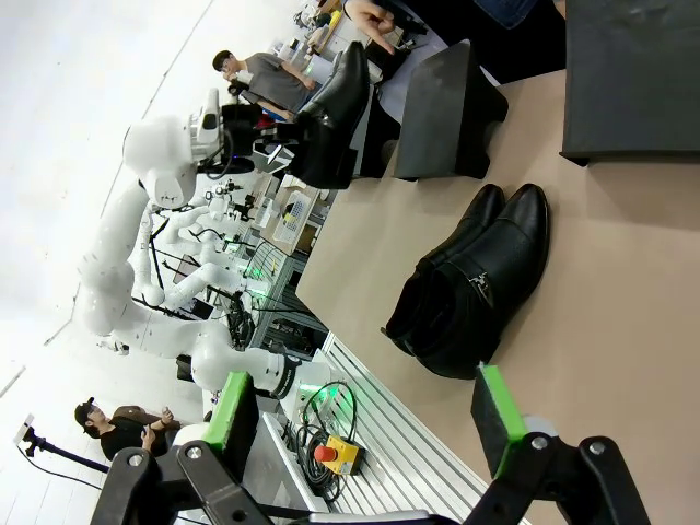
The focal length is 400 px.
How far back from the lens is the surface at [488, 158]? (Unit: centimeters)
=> I'd estimate 59cm.
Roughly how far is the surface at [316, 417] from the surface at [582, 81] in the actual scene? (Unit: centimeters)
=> ~94cm
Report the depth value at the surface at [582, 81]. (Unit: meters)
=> About 0.37m.
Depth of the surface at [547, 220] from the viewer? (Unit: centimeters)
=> It's roughly 45cm from the lens.
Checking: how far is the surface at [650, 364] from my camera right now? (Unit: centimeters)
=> The surface at [650, 364] sits about 30cm away.
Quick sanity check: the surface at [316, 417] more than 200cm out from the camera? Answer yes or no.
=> No.
